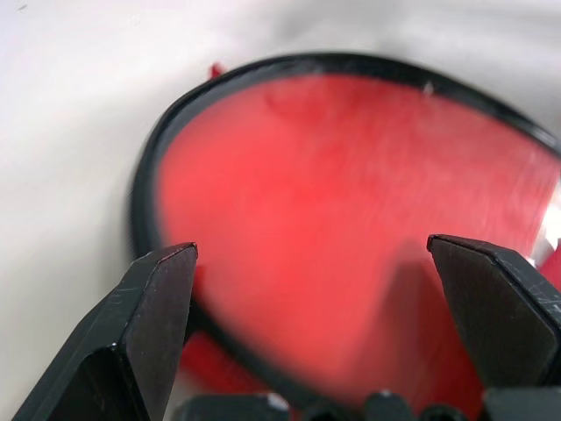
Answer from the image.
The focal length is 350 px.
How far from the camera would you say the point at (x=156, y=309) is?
approx. 7.1 cm
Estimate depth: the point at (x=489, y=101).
approx. 18.1 cm
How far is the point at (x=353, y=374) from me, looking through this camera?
approx. 9.0 cm
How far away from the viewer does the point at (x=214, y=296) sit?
approx. 9.9 cm
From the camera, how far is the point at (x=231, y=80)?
approx. 16.9 cm
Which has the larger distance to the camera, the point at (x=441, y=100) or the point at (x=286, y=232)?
the point at (x=441, y=100)
